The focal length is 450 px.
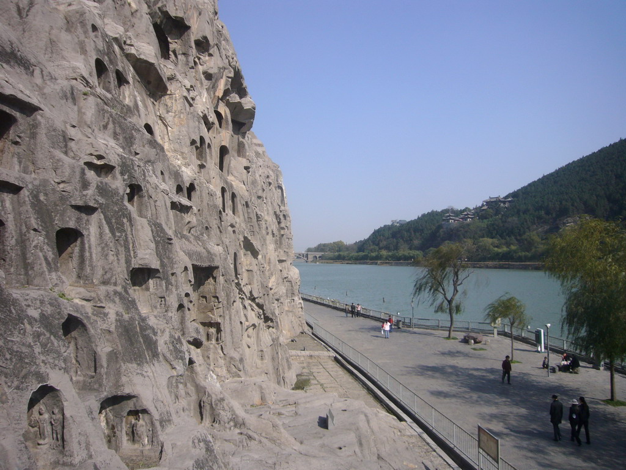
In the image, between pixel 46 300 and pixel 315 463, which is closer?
pixel 46 300

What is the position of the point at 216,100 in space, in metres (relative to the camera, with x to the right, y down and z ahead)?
(-4.22, -5.87, 19.77)

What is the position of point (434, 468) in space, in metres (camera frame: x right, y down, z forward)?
(3.03, 5.79, 11.28)

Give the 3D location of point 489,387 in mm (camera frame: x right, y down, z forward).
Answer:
(6984, 5995, 17922)

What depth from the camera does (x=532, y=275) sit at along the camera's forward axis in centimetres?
7388

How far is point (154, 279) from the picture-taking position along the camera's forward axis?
9.69 meters

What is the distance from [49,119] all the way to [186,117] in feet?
26.2

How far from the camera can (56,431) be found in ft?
19.0

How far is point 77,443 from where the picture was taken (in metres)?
5.85

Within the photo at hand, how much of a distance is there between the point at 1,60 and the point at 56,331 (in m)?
4.25

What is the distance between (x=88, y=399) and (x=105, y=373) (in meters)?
0.48

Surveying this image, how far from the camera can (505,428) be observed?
44.8ft

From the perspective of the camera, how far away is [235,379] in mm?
13391

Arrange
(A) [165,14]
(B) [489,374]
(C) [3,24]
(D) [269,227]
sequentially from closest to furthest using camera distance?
(C) [3,24] → (A) [165,14] → (B) [489,374] → (D) [269,227]

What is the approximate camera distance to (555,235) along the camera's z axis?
811 inches

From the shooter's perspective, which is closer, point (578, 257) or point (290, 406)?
point (290, 406)

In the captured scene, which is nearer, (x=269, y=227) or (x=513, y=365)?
(x=513, y=365)

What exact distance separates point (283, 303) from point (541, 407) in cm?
1821

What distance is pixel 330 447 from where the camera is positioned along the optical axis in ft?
33.5

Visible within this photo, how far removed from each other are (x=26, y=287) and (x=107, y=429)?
2.60 metres

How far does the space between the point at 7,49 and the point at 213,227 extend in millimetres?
8840

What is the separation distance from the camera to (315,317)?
3997 centimetres

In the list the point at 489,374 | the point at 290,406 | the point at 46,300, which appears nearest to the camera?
the point at 46,300
